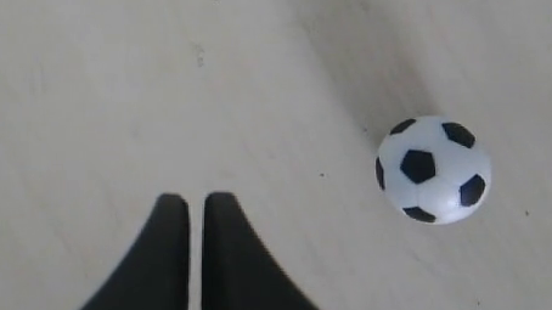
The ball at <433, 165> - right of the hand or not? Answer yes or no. yes
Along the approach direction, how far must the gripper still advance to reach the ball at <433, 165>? 6 cm forward.
